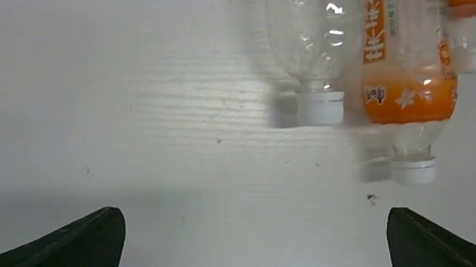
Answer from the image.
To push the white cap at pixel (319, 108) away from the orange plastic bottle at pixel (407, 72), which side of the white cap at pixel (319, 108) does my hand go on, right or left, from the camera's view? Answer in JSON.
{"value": "right"}
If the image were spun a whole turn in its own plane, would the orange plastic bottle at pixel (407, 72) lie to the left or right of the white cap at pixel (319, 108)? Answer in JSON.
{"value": "right"}
